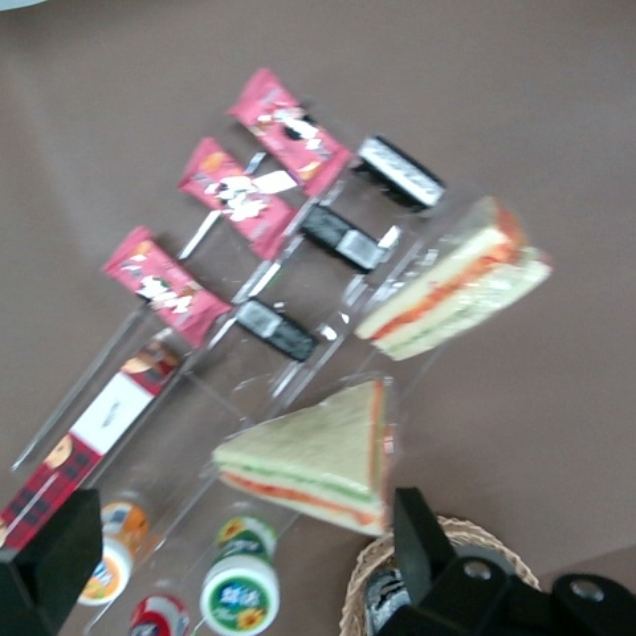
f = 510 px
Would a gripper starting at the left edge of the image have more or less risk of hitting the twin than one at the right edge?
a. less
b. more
a
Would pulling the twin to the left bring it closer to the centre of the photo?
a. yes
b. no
a
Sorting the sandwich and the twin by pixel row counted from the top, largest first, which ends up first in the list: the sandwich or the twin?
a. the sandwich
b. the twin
a
